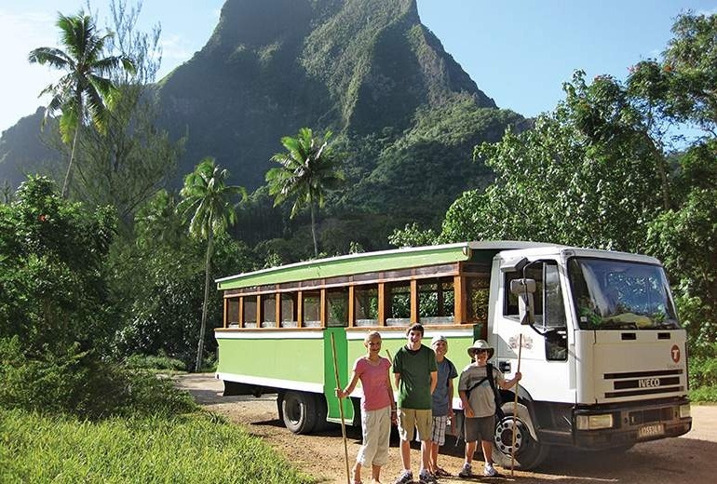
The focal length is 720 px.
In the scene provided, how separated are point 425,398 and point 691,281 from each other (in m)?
13.0

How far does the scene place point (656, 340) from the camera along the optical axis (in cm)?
820

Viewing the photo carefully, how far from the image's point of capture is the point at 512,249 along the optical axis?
8.99 m

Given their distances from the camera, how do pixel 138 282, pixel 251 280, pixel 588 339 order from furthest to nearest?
pixel 138 282 → pixel 251 280 → pixel 588 339

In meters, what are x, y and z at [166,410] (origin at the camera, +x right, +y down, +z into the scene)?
(-3.20, 2.81, 11.93)

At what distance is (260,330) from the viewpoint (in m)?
13.3

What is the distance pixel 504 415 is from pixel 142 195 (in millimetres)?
33308

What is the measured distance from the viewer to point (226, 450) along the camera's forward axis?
8.23m

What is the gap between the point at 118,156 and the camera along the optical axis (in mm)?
37875

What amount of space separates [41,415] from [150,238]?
3227cm

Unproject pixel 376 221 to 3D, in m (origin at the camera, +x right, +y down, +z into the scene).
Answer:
(1.77, -2.05, 70.12)

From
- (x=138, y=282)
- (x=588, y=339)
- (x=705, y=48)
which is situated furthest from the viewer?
(x=138, y=282)

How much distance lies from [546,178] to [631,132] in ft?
14.0

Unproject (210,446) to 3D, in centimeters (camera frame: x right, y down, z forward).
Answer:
(-178, 246, 863)

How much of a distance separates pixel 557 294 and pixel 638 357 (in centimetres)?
114

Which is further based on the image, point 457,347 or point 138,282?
point 138,282

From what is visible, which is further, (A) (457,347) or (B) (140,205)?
(B) (140,205)

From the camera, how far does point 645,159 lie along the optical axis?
67.7 feet

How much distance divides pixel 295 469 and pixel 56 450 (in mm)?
2551

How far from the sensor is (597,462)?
884 centimetres

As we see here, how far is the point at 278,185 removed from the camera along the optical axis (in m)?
37.7

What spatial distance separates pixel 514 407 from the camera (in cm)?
796

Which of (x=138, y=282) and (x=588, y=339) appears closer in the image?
(x=588, y=339)
